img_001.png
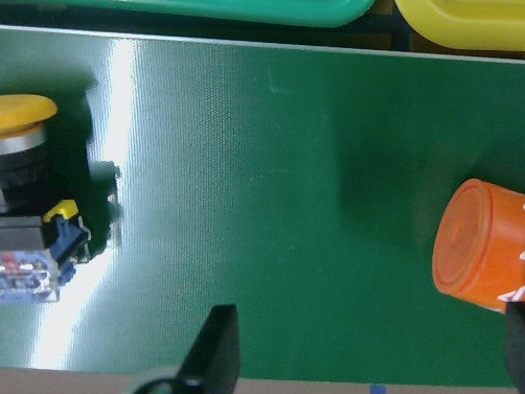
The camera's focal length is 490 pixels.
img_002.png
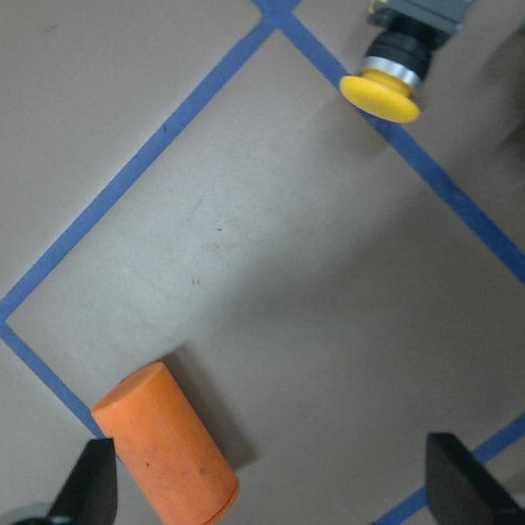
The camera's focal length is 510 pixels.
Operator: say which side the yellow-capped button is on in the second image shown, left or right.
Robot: Right
